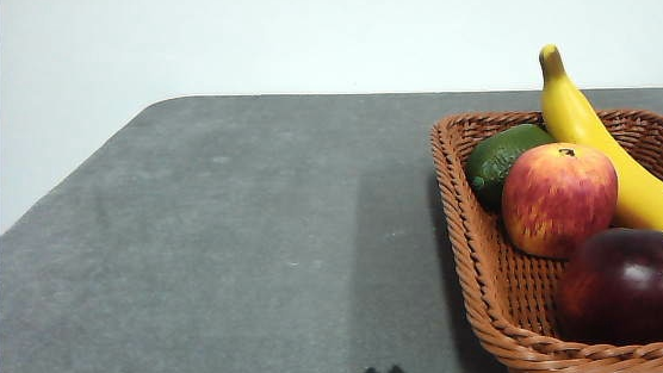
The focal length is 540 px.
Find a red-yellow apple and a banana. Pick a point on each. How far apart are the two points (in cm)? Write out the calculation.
Red-yellow apple: pixel (559, 190), depth: about 31.9 cm
Banana: pixel (650, 204), depth: about 34.2 cm
Gap in the image plane: about 6.4 cm
Depth gap = 34.2 - 31.9 = 2.3 cm
Straight-line distance = sqrt(gap in the image plane^2 + depth gap^2) = sqrt(6.4^2 + 2.3^2) = 6.8 cm
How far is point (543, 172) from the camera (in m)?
0.324
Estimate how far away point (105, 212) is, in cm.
43.8
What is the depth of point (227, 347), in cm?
30.4
